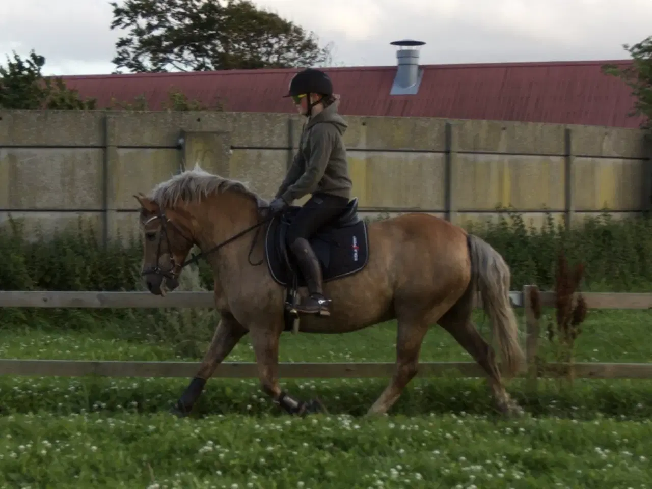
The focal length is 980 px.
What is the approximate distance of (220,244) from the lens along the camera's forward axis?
7.51 m

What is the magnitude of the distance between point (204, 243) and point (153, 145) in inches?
219

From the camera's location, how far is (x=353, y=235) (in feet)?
24.5

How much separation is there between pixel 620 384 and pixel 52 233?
7563mm

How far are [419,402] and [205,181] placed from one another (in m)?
2.46

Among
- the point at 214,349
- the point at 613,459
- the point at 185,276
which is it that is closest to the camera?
the point at 613,459

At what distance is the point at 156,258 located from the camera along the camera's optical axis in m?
7.43

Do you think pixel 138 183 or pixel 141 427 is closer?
pixel 141 427

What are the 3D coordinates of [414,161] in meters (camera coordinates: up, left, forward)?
(1.16, -1.25, 13.77)

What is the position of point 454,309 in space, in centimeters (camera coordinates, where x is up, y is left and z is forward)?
(-52, -103, 787)

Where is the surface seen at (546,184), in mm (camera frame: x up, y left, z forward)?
(922, -3366, 14961)

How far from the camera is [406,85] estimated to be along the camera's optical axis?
91.8 feet

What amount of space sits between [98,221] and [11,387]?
4736 millimetres

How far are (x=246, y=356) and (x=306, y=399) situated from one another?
2.62 meters

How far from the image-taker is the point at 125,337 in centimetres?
1139

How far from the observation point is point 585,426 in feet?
21.7

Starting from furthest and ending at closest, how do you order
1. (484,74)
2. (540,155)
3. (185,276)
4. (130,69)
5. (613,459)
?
(130,69)
(484,74)
(540,155)
(185,276)
(613,459)

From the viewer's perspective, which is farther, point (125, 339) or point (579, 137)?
point (579, 137)

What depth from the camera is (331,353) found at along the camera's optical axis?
10.7 metres

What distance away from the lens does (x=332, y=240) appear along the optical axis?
743 centimetres

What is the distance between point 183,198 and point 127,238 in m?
5.46

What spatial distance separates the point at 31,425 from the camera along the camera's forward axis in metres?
6.63

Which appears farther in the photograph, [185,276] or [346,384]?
[185,276]
